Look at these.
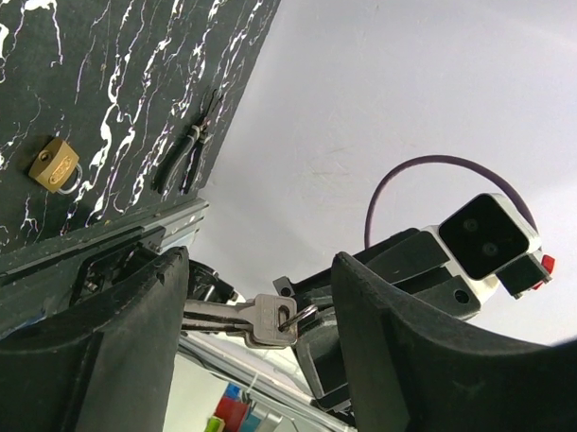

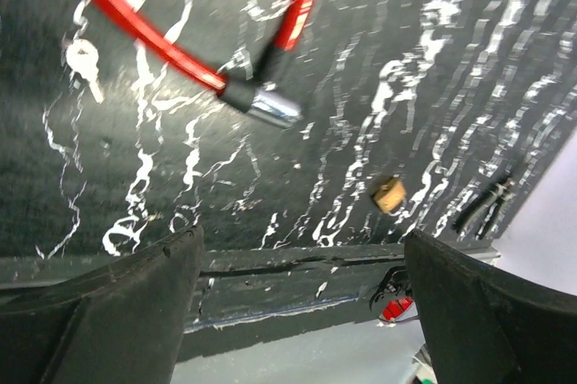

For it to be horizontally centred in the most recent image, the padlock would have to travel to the left.
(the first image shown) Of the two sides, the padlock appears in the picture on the left.
